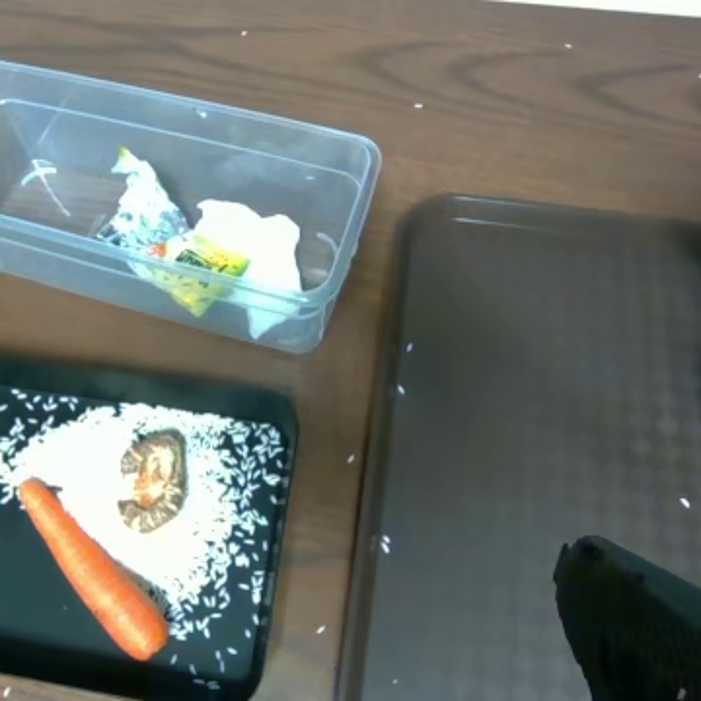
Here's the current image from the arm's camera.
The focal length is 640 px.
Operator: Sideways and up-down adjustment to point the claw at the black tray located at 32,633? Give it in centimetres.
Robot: 13.8 cm left, 25.1 cm down
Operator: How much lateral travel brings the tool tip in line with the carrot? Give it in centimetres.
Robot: 8.1 cm left
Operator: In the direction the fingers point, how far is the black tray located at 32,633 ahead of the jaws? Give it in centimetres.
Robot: approximately 19.7 cm
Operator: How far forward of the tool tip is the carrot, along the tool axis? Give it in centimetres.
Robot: approximately 19.3 cm
